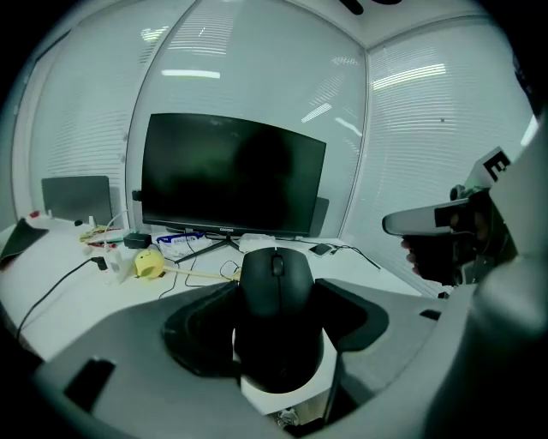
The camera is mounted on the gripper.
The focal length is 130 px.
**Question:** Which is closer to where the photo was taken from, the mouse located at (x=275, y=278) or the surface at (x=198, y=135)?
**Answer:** mouse located at (x=275, y=278)

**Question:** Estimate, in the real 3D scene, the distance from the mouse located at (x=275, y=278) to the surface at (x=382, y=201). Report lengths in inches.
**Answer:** 32.3

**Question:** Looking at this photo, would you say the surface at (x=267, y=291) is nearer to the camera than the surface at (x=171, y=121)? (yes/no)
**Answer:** Yes

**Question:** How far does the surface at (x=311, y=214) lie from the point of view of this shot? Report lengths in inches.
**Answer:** 19.2

